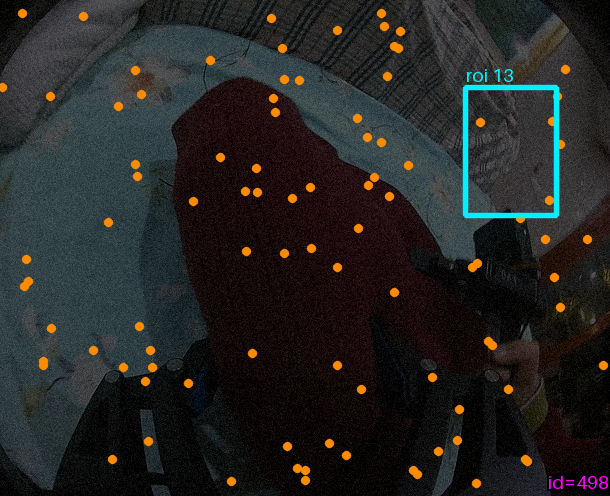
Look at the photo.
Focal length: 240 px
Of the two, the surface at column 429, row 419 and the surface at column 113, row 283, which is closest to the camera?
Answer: surface at column 429, row 419
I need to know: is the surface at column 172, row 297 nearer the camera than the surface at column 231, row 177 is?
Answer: Nope.
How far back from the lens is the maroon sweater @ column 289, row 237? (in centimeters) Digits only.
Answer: 8.6
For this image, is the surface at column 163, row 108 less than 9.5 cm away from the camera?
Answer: Nope.
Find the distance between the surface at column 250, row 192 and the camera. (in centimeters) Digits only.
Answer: 8.8
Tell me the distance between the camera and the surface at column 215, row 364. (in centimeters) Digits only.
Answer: 8.1
